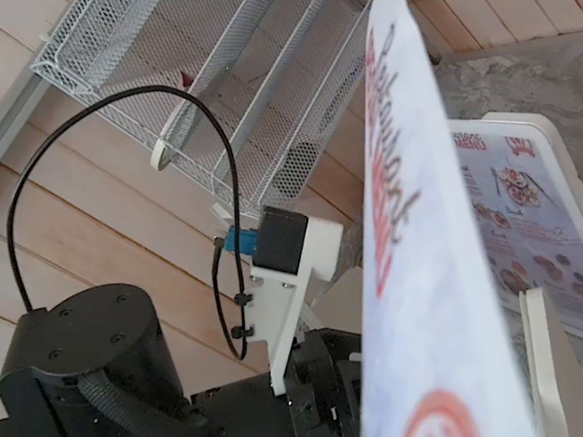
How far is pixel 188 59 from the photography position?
2.408ft

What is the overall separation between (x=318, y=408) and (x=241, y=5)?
0.498 m

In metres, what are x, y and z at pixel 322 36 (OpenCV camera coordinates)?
(0.044, -0.222, 0.775)

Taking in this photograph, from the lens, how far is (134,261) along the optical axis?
787 mm

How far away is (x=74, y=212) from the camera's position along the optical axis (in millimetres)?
753

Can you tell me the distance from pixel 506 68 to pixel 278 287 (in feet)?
1.843

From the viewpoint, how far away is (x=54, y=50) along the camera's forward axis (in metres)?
0.679

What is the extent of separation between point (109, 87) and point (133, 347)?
1.623 ft

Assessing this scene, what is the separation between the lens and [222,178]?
75.0 cm

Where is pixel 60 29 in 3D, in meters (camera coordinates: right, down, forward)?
(-0.247, -0.194, 0.692)

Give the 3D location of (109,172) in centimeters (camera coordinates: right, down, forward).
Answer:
(-21.5, -5.4, 76.4)

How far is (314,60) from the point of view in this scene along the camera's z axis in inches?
30.48

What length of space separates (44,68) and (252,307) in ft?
1.531

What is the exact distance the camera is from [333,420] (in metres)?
0.302

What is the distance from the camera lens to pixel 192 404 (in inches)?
12.55

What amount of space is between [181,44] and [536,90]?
0.429 meters

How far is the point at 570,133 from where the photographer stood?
2.004 ft
